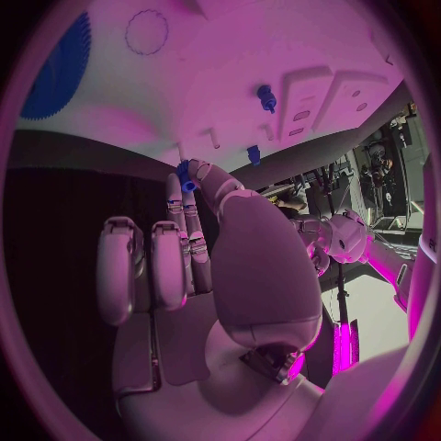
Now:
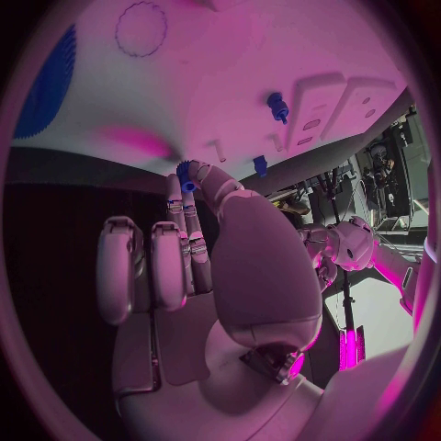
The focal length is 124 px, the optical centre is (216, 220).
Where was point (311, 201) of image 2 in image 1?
[308, 196]
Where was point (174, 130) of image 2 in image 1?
[172, 119]
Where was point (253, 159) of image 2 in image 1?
[246, 148]
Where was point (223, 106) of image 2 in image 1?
[217, 97]
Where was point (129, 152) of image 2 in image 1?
[131, 137]
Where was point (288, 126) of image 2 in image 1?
[277, 116]
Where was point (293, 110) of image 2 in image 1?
[282, 101]
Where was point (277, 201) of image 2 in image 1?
[274, 196]
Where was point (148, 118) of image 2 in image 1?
[150, 107]
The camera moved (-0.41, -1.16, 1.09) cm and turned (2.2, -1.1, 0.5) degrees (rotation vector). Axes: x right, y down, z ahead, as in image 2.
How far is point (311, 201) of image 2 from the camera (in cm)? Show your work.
In image 1: (308, 196)
Lens distortion: too large to triangulate
Estimated depth: about 110.1 cm
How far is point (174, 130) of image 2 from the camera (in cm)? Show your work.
In image 1: (172, 119)
Lens distortion: too large to triangulate
Estimated depth: about 8.8 cm
